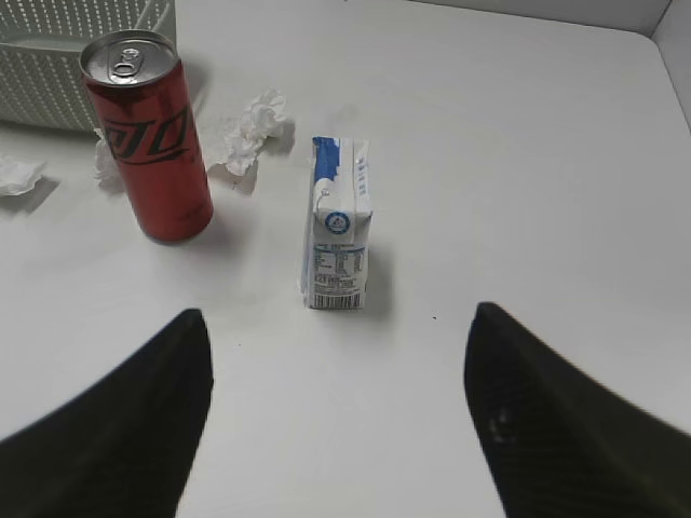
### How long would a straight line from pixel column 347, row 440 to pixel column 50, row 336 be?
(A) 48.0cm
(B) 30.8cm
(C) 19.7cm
C

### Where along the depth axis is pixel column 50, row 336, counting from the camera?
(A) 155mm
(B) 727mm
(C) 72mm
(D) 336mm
D

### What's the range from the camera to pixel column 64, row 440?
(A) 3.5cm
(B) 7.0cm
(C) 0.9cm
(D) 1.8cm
B

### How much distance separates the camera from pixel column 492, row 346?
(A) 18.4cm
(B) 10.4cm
B

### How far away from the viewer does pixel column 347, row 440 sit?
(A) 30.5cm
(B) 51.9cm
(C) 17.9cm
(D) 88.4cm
A

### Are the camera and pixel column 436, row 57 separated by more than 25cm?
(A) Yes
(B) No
A

